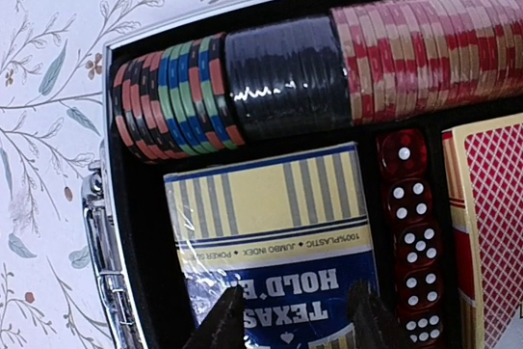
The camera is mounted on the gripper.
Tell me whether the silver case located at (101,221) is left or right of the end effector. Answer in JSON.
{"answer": "left"}
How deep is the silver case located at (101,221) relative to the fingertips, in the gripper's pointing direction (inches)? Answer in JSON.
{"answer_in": 1.6}
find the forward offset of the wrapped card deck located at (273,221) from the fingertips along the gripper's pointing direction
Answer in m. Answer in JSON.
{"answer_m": 0.016}
